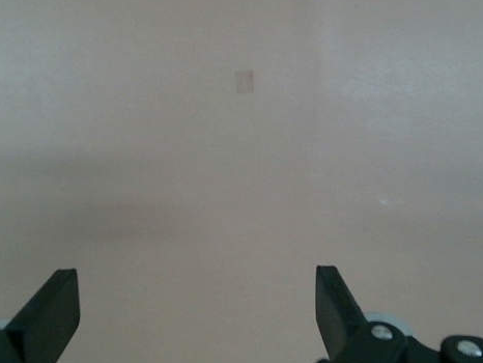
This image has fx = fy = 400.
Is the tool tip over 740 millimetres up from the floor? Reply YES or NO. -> NO
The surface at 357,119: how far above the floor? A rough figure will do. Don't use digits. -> zero millimetres
